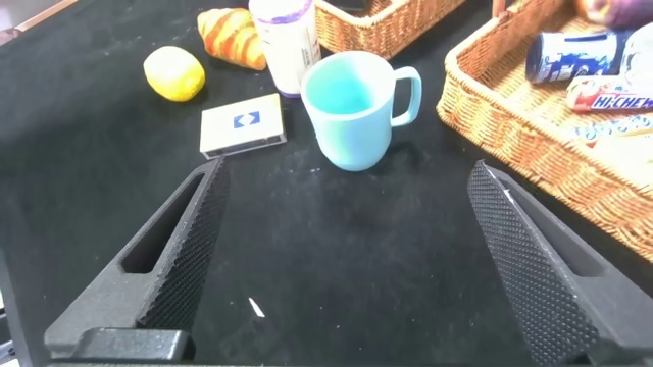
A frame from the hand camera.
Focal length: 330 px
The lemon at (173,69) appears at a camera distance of 40.5 centimetres.
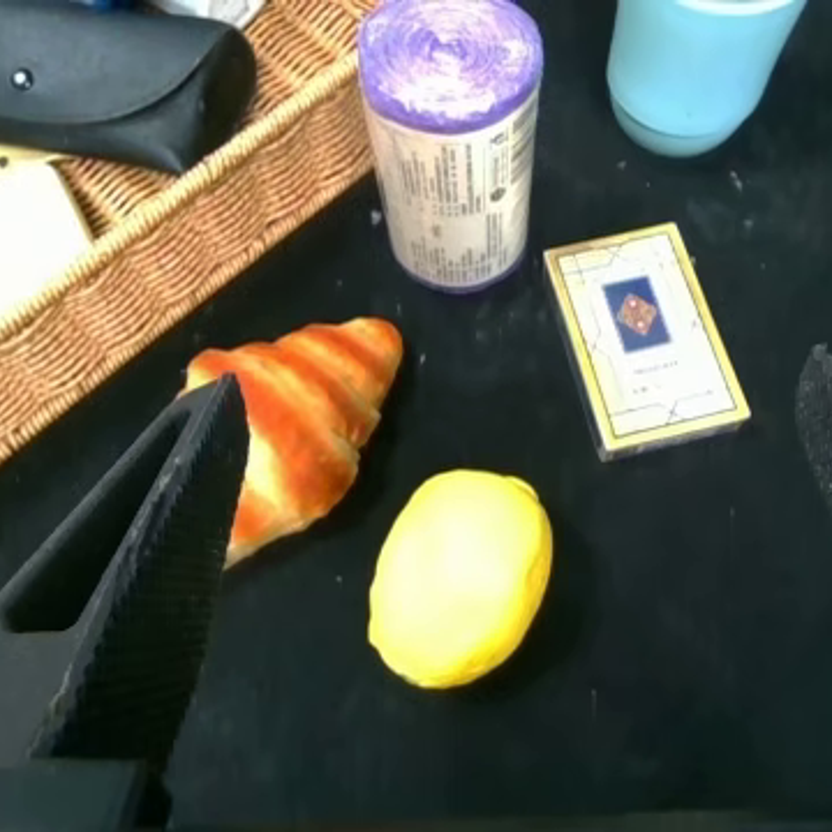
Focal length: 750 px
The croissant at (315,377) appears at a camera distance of 29.5 centimetres.
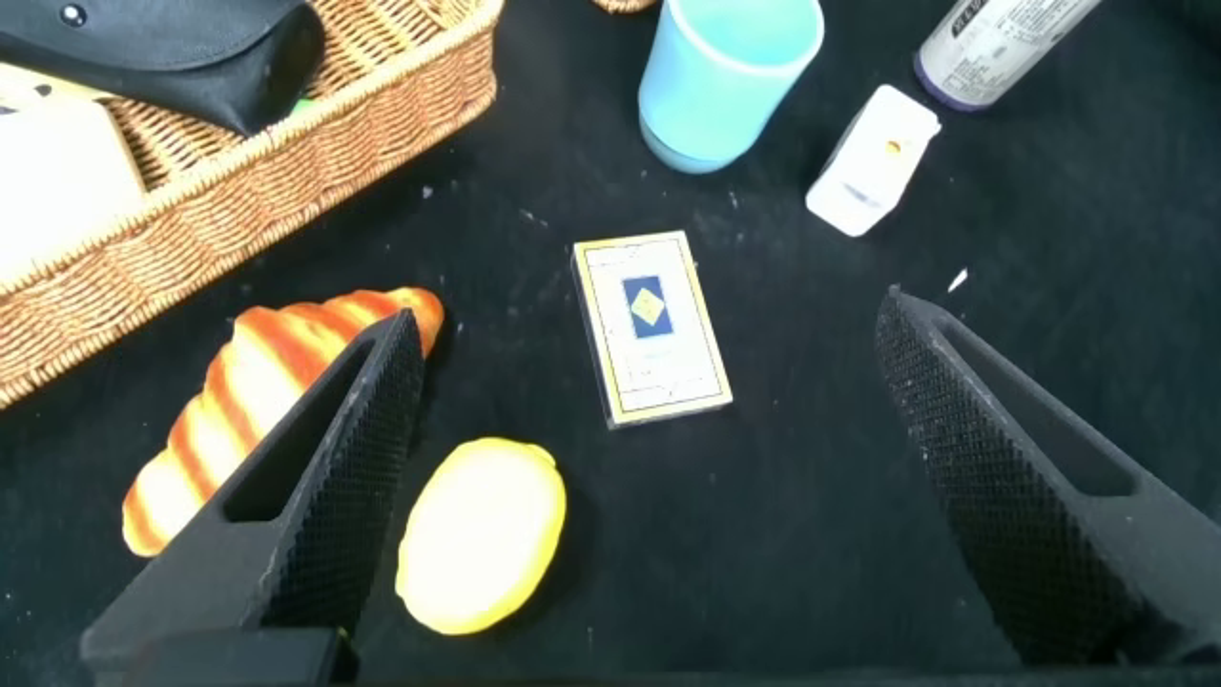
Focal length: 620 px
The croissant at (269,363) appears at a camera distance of 24.3 centimetres.
